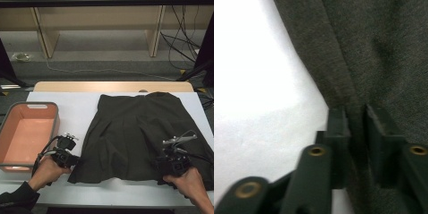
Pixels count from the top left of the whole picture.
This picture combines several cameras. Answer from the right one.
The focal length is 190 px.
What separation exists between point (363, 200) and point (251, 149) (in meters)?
0.069

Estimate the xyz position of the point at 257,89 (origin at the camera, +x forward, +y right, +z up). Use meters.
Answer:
(0.121, -0.038, 0.011)

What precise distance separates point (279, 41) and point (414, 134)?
0.108 m

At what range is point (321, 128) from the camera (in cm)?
12.0

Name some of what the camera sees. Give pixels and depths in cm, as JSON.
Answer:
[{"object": "table", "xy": [217, 67], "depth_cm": 12.0}]

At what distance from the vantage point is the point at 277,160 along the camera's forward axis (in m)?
0.118

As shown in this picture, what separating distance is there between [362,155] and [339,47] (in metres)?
0.060

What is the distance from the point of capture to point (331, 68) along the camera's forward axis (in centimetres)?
10.6

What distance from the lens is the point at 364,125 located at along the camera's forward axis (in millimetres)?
107

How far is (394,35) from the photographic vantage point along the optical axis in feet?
0.405

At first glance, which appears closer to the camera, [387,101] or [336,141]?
[336,141]

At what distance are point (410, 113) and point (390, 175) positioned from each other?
0.064 m

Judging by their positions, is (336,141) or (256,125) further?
(256,125)

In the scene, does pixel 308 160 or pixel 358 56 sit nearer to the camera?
pixel 308 160

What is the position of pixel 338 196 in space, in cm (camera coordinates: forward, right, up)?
(10.1, 0.9, -4.7)

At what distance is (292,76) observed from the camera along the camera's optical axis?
0.411ft

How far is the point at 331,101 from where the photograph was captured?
0.108 meters

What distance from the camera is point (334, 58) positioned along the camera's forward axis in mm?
105
